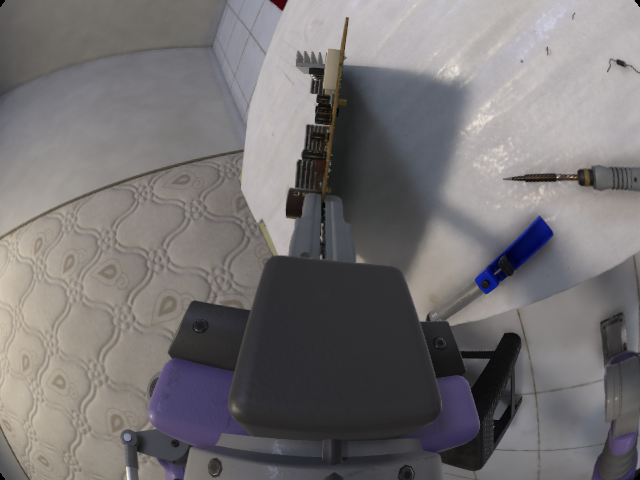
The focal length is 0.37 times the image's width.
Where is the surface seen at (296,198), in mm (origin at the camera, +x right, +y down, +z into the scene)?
(-18, -31, 177)

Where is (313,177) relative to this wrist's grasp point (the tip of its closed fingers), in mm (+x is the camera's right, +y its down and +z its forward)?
(-8, -39, 70)

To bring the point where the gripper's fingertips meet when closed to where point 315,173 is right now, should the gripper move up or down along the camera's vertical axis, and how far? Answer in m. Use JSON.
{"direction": "up", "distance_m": 0.040}

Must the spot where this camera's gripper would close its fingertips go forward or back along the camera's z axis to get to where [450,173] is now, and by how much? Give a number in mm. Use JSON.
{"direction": "forward", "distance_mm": 39}

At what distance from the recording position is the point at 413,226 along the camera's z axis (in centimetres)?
25.9

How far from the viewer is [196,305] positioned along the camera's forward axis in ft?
0.200

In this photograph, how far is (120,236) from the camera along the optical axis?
0.665m

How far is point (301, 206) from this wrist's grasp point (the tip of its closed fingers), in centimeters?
1.9

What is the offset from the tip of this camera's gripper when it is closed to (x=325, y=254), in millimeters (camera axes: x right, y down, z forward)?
(1, 31, -59)

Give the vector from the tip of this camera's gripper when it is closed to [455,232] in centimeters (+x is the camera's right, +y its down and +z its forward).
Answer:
(13.8, 1.7, 5.2)

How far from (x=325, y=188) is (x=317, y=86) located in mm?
179

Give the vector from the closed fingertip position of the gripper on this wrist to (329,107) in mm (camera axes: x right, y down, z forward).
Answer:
(6, -77, -3)

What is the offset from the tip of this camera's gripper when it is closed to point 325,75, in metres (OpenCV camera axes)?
(0.001, -0.071, -0.051)

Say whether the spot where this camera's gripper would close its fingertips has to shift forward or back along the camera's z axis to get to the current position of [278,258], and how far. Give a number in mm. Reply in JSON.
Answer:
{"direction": "back", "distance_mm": 117}

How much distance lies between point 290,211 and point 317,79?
110 millimetres

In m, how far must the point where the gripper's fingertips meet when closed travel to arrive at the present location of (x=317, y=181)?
0.081

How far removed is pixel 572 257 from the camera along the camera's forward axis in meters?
0.123

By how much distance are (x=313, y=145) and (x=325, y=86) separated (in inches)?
6.44

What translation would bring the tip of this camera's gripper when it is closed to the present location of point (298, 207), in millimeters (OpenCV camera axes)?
(-18, 0, 11)

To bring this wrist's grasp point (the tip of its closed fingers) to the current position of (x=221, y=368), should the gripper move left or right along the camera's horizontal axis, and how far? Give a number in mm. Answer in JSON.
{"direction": "left", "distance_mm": 25}
